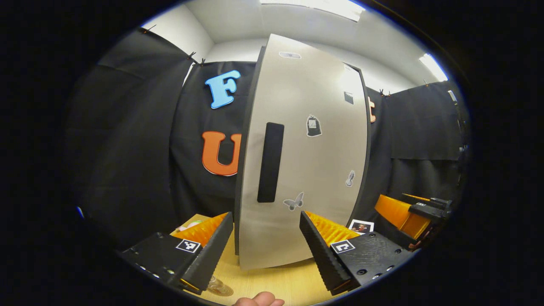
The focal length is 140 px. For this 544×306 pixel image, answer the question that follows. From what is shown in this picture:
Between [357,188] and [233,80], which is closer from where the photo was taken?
[357,188]

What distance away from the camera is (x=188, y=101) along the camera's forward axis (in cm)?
82.4

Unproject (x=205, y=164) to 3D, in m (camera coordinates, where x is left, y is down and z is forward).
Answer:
(0.427, 0.072, 0.821)

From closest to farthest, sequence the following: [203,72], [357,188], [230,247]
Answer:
[357,188]
[230,247]
[203,72]

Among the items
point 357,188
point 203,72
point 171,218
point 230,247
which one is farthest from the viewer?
point 203,72

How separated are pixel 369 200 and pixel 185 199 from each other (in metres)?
1.542

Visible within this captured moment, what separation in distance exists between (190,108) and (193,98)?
0.099 m

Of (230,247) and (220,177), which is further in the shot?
(220,177)

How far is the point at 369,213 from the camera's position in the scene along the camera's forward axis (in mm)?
885

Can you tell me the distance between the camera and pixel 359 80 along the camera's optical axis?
1.098 ft

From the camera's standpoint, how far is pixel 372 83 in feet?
3.308

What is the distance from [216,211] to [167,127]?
0.751 m

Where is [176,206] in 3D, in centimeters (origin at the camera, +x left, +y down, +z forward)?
(70.9, 44.1, 77.4)

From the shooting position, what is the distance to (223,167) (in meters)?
0.827

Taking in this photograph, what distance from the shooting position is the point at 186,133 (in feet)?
2.652

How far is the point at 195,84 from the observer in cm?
85.0

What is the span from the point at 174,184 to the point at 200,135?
1.484 feet

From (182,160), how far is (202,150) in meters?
0.178

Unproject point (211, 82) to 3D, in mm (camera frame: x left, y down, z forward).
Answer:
(475, -658, 879)

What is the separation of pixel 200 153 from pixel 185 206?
1.566ft

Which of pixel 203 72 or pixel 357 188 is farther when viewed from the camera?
pixel 203 72

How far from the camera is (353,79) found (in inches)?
13.00

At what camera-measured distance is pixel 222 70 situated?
90.9 centimetres
